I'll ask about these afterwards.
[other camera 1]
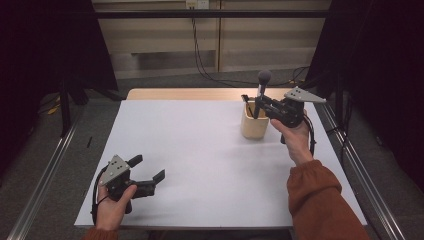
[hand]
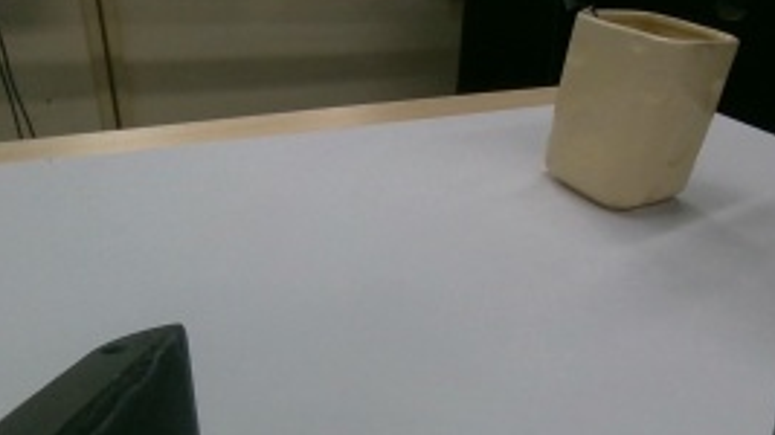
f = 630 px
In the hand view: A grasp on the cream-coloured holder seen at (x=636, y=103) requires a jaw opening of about 9.7 centimetres.
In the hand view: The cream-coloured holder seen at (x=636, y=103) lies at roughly 37.1 centimetres from the camera.
